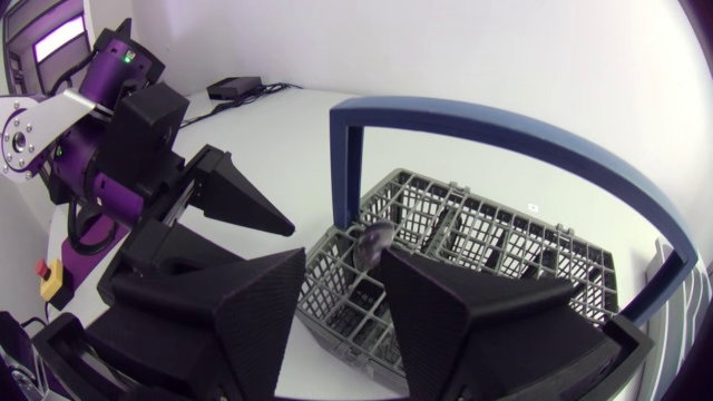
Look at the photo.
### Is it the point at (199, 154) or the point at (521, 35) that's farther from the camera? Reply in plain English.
Comparing how far the point at (199, 154) and the point at (521, 35) are from the camera, the farther is the point at (521, 35).

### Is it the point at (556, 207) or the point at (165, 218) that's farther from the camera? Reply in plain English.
Comparing how far the point at (556, 207) and the point at (165, 218) are from the camera, the farther is the point at (556, 207).

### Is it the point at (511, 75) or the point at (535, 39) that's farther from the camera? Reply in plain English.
Comparing how far the point at (511, 75) and the point at (535, 39) are from the camera, the farther is the point at (511, 75).

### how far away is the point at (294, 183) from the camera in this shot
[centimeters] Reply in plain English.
The distance between the camera and the point at (294, 183) comes out to 41.3 cm.

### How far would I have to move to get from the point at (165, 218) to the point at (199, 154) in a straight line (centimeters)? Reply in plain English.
The real-world distance between the point at (165, 218) and the point at (199, 154) is approximately 7.6 cm.

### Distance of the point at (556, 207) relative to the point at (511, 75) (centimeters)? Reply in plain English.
As the crow flies, the point at (511, 75) to the point at (556, 207) is 31.4 cm.

